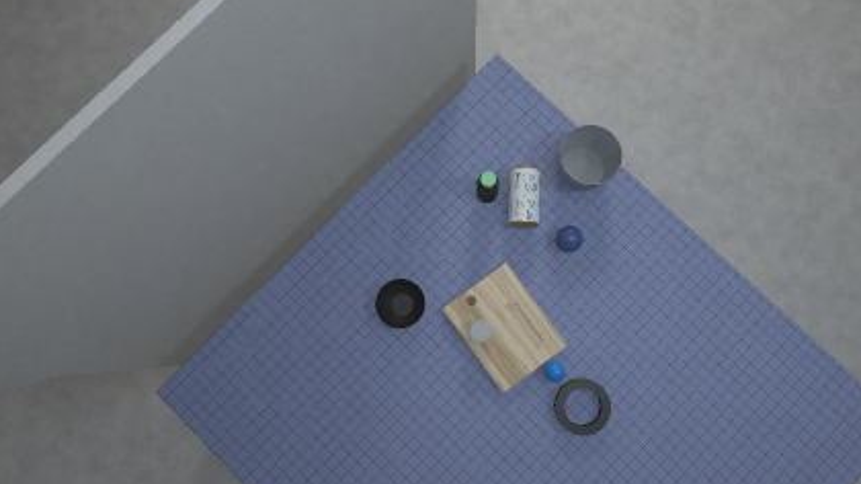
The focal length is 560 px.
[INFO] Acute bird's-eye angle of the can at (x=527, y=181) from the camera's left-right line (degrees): 88
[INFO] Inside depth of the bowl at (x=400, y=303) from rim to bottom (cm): 3.2
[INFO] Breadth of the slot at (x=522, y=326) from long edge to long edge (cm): 3.4
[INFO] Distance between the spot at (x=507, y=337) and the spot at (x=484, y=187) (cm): 31.2
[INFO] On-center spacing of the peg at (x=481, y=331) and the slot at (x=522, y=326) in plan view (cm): 8.8
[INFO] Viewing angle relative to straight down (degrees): 11
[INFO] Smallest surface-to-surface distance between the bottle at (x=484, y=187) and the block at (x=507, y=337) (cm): 13.7
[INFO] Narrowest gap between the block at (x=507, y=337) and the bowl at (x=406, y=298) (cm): 3.8
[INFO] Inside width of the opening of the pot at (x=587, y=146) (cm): 12.3
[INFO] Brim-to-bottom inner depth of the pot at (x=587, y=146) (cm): 9.7
